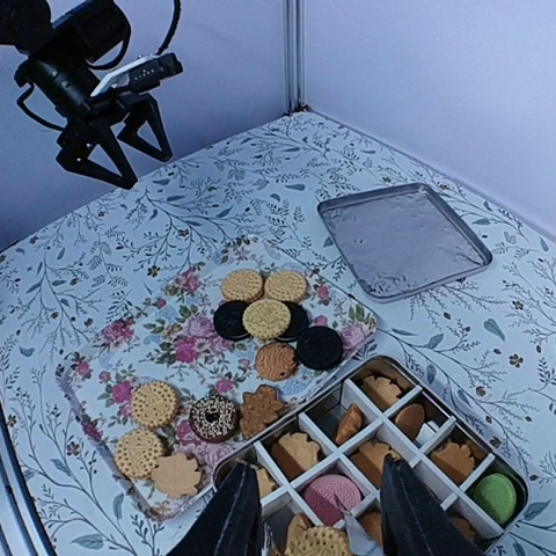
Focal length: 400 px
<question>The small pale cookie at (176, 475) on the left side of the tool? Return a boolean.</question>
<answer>True</answer>
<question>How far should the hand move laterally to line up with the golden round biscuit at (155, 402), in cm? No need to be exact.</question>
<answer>Something like 15 cm to the left.</answer>
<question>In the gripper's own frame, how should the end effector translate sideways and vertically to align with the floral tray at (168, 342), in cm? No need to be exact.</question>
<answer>To center the floral tray at (168, 342) on the tool axis, the gripper moves 15 cm to the left and 14 cm down.</answer>
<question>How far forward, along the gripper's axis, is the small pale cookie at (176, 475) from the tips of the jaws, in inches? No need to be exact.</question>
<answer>5 in ahead.</answer>
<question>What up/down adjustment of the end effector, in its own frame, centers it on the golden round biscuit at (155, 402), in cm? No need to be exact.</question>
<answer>It's 16 cm down in the gripper's frame.</answer>
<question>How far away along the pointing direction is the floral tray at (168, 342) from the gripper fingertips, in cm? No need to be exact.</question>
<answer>Looks like 26 cm.</answer>
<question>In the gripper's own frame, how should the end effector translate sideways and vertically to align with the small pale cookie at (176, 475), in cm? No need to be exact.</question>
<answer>Go 12 cm to the left and 18 cm down.</answer>
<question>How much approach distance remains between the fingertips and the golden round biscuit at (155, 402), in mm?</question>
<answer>191 mm from the fingertips.</answer>
